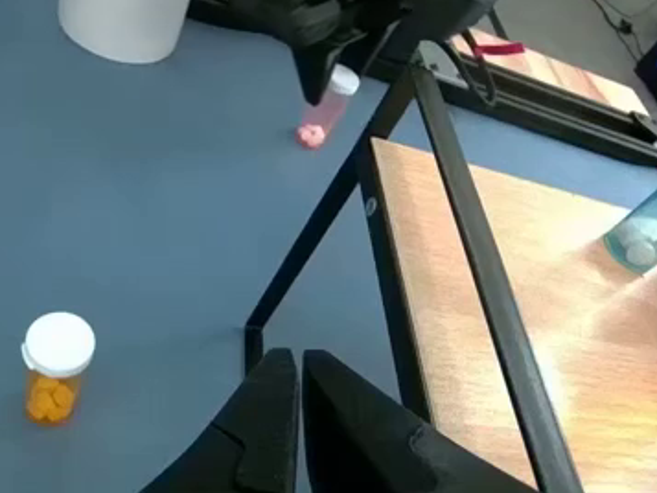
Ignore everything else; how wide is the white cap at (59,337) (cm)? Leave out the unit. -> 2.7
